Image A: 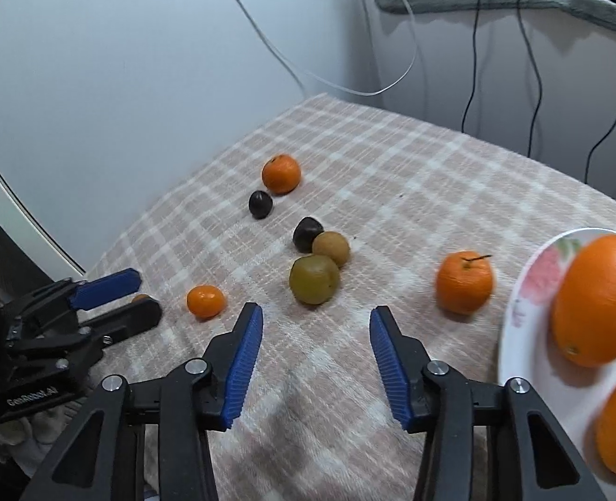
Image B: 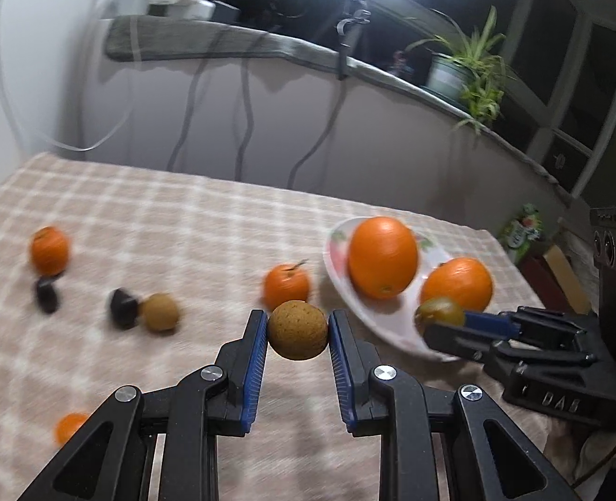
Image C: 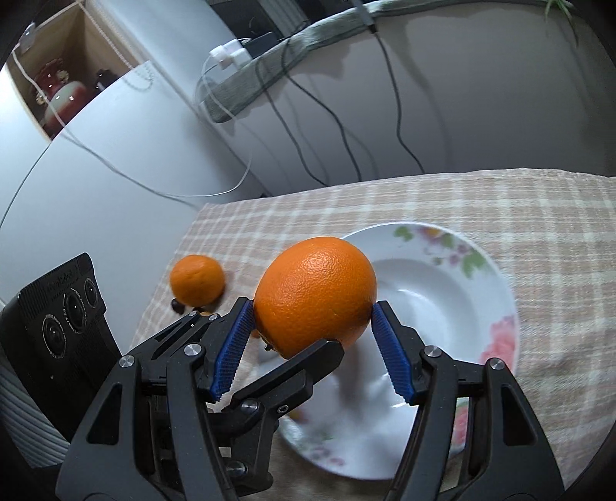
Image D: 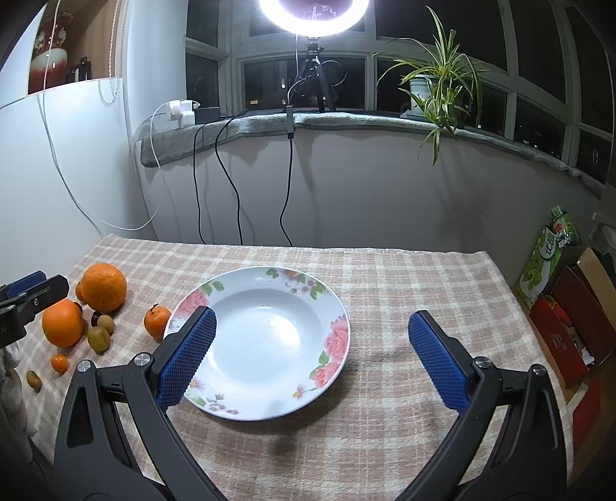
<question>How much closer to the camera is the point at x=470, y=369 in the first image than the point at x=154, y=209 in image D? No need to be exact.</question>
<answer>44 centimeters</answer>
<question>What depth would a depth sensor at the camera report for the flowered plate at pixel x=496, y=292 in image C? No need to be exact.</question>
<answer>11 centimeters</answer>
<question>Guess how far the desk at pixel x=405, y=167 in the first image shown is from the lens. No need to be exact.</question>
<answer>26 centimeters</answer>
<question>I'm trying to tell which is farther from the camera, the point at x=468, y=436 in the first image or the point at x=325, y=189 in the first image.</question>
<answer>the point at x=325, y=189 in the first image</answer>
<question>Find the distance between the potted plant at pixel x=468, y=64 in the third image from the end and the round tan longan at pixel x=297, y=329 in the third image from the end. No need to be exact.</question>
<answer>68 centimeters</answer>
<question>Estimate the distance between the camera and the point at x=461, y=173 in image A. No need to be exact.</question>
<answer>23 centimeters</answer>
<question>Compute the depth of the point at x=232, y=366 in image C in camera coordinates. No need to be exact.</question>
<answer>8 centimeters</answer>
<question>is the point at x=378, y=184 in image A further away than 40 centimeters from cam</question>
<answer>nope</answer>
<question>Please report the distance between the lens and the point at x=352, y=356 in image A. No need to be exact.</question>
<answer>16 centimeters</answer>
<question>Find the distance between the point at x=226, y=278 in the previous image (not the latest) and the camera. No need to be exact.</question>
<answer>31 centimeters</answer>
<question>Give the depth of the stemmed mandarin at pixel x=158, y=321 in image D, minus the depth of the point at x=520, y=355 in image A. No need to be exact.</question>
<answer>10 centimeters</answer>
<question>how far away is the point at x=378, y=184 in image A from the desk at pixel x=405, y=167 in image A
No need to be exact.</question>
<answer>3 centimeters</answer>
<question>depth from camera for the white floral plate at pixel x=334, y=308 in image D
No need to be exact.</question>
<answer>23 centimeters</answer>
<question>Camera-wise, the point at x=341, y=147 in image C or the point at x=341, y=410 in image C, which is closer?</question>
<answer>the point at x=341, y=410 in image C</answer>
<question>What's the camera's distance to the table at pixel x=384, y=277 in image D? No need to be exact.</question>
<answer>30 centimeters</answer>
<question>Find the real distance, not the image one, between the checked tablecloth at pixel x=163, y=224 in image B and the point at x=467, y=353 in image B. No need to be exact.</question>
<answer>26 centimeters</answer>
